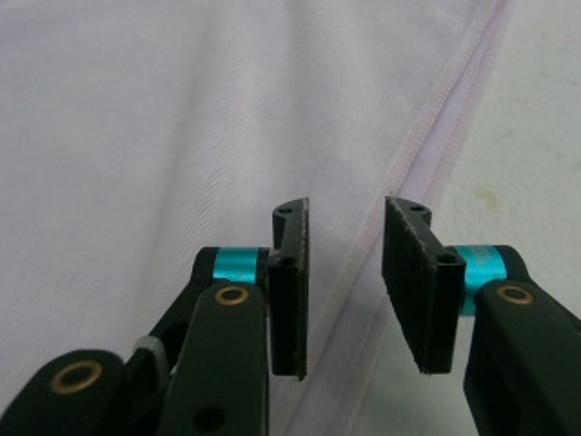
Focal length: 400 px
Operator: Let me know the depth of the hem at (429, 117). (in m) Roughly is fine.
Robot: 0.16
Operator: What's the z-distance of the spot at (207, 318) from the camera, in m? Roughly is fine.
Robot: 0.06
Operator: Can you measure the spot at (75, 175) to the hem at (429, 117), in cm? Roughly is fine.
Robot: 15
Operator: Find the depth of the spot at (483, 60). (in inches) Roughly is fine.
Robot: 7
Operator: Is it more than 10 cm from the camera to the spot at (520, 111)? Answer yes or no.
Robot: Yes
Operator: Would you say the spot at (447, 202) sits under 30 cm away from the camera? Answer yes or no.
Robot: Yes
